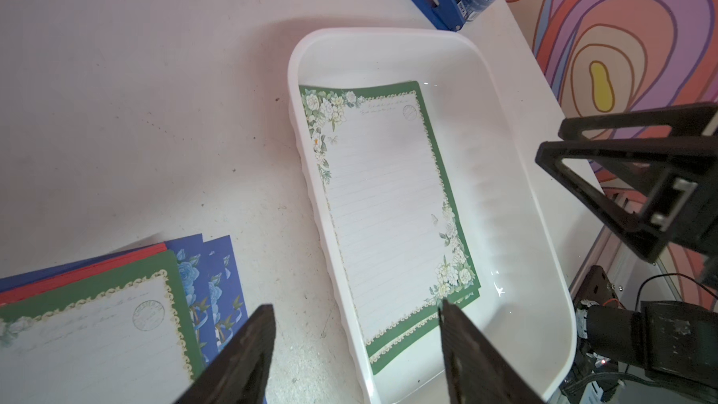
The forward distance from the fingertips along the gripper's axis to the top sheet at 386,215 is 176mm.
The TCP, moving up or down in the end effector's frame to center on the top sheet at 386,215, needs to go 86mm down.
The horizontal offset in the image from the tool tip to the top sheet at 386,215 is 33mm to the right.
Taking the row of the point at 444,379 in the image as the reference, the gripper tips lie above it.
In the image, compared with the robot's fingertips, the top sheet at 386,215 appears higher.
